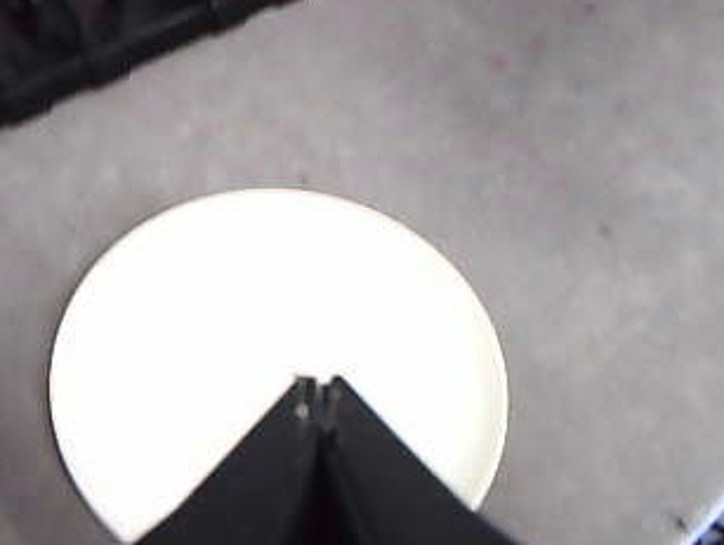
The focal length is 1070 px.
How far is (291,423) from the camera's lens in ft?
0.378

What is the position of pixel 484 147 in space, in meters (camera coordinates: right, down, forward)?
(0.070, -0.071, 0.608)

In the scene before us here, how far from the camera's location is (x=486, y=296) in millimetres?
549

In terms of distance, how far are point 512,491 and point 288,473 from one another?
0.402 metres

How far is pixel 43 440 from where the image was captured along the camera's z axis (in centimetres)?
46.8

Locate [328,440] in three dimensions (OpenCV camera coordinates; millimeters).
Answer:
(-3, 17, 112)

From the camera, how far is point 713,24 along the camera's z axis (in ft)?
2.296

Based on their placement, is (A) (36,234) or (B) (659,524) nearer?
(B) (659,524)

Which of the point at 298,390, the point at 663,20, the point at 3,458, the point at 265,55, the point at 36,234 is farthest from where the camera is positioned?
the point at 663,20

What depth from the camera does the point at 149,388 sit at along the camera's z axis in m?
0.486

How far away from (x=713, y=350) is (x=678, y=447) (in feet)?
0.203

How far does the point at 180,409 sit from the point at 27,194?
5.76 inches

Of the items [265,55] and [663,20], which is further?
[663,20]

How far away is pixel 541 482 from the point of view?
496 millimetres

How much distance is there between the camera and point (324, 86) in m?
0.616

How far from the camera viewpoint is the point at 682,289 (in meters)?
0.571

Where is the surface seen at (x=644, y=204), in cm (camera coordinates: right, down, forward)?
(15.7, -3.8, 60.1)

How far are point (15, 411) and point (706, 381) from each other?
329mm

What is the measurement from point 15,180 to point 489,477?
0.914 feet

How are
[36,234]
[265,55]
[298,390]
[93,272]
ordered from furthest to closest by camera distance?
[265,55]
[36,234]
[93,272]
[298,390]

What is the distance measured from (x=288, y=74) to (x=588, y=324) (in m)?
0.221

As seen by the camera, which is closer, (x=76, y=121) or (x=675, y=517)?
(x=675, y=517)

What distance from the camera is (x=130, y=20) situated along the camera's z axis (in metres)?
0.592
